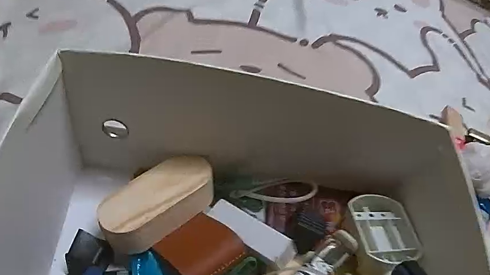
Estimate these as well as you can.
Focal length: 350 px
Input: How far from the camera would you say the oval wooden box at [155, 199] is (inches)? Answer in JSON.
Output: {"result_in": 8.5}
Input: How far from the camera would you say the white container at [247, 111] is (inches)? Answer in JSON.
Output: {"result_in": 8.4}
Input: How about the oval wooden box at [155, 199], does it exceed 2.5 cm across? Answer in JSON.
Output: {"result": true}
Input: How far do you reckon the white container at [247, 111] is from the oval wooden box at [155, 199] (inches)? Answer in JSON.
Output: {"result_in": 3.1}
